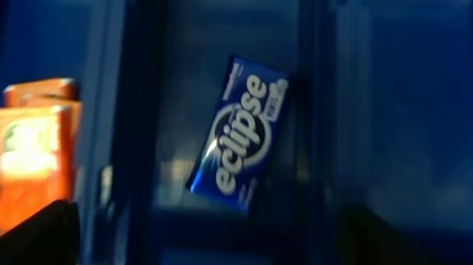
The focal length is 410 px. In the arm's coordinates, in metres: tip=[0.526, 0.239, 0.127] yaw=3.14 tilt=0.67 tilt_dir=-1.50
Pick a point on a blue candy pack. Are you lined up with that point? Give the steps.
Blue candy pack: pixel (240, 150)
Going straight down, the gripper lands at: (226, 176)
Offset right in the image ≈ 0.007 m
Offset up in the image ≈ 0.014 m
Image right, in the arm's axes = (cos(yaw), sin(yaw)) = (cos(3.14), sin(3.14)) = (-1.000, 0.002)
Image up, in the arm's axes = (-sin(yaw), cos(yaw)) = (-0.002, -1.000)
Move = offset right · image right + offset up · image up = 0.007 · (-1.000, 0.002) + 0.014 · (-0.002, -1.000) = (-0.007, -0.014) m
Target = tip + move = (0.526, 0.239) + (-0.007, -0.014) = (0.519, 0.225) m
Length of the move = √((-0.007)² + (-0.014)²) = 0.016 m
Lined up (within 0.02 m)? 0.016 < 0.02, so yes
